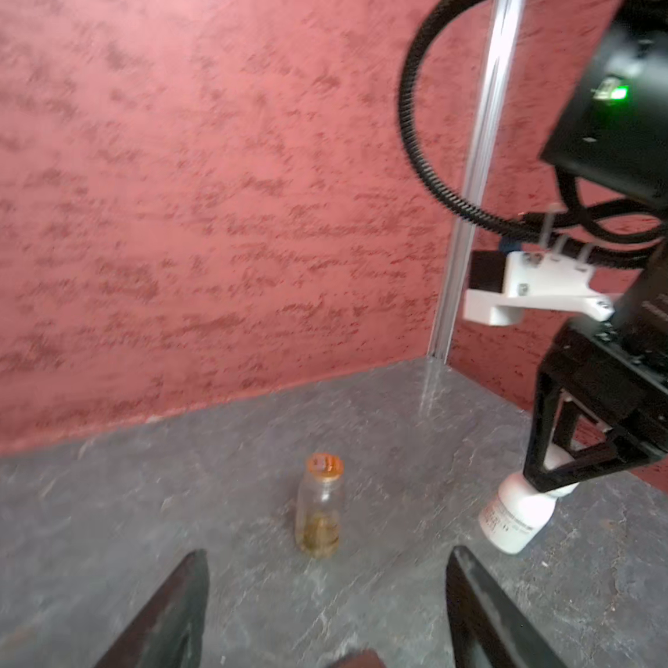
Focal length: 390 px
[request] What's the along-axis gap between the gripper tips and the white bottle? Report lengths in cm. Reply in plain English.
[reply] The white bottle lies ahead of the gripper tips, along the gripper axis, by 12.1cm.
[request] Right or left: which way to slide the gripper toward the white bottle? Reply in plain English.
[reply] With respect to the fingers, the white bottle is located on the right.
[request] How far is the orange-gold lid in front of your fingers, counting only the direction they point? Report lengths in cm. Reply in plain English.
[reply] The forward offset of the orange-gold lid from the gripper's fingertips along the gripper's axis is 24.0cm.
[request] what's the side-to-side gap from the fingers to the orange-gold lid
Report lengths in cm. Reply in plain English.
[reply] Laterally, the orange-gold lid lies away from the gripper tips by 0.2cm right.
